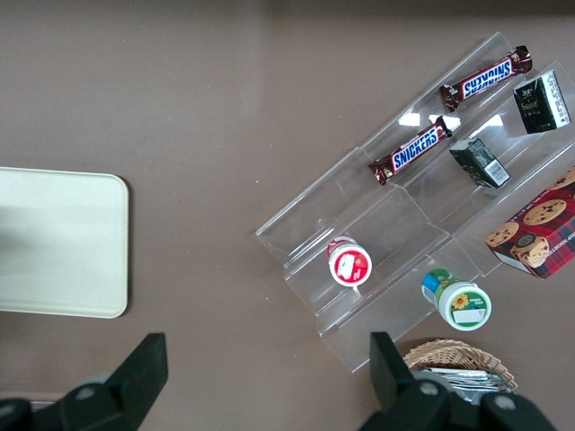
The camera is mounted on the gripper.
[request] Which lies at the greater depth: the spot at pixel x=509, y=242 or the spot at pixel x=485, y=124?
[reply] the spot at pixel x=485, y=124
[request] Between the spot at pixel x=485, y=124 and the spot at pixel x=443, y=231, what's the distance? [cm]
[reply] 18.1 cm
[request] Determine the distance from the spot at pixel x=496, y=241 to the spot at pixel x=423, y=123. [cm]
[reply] 21.7 cm
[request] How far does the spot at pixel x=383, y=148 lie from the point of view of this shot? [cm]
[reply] 58.2 cm
